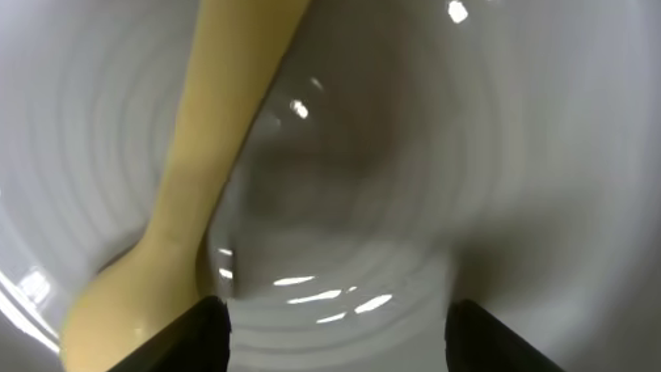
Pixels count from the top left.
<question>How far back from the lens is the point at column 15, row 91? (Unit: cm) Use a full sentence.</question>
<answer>The point at column 15, row 91 lies at roughly 9.0 cm from the camera.</answer>
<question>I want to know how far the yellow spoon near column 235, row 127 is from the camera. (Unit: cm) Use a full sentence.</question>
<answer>The estimated depth of the yellow spoon near column 235, row 127 from the camera is 8.8 cm.</answer>
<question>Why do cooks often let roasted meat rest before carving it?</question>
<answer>Resting helps the meat hold on to its juices, so less runs out when it is cut.</answer>
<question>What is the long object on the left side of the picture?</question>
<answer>A yellowish spoon</answer>
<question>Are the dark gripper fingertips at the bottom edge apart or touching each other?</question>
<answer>Apart</answer>
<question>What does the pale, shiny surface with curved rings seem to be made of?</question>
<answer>It looks like glazed ceramic or smooth plastic, though the blur makes it hard to be sure.</answer>
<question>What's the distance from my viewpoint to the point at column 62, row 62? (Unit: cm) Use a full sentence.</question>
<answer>The range from the camera to the point at column 62, row 62 is 8.7 cm.</answer>
